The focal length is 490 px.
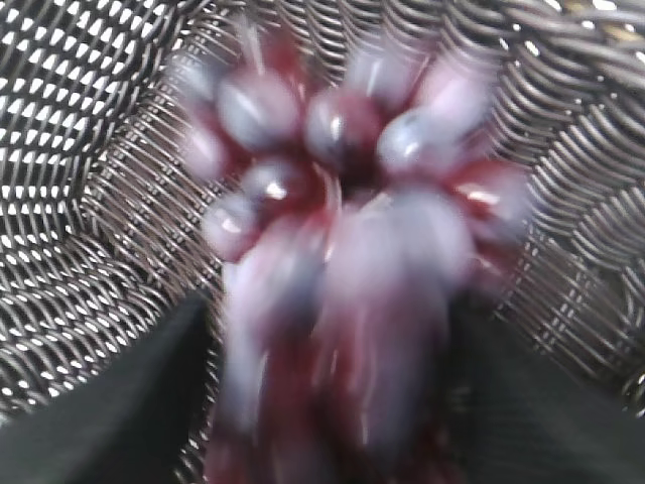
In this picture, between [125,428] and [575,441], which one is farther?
[125,428]

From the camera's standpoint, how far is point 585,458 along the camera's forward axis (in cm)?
6.6

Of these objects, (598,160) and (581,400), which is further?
(598,160)

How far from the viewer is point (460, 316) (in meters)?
0.113

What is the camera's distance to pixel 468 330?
4.24 inches

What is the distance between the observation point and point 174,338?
10.9cm

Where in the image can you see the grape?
[343, 252]

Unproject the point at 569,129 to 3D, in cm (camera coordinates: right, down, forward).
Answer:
(8.1, -3.1, 16.4)

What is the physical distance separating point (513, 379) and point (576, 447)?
0.021 meters

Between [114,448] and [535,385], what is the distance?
0.071 m

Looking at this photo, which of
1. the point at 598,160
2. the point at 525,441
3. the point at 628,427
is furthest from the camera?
the point at 598,160

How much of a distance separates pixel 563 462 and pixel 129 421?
73 mm

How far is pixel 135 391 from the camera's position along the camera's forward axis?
94mm

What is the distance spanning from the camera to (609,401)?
73mm

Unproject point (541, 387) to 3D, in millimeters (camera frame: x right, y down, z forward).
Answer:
(35, 26, 79)

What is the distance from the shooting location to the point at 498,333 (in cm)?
9.7

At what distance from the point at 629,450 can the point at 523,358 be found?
1.11 inches

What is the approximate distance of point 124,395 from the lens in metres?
0.090
